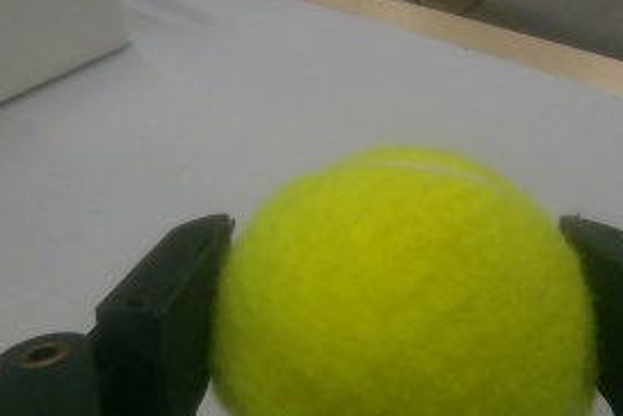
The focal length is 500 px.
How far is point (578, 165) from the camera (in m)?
0.286
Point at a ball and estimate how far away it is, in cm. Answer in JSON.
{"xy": [405, 339], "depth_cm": 7.1}
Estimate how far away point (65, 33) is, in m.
0.336
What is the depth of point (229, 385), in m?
0.080
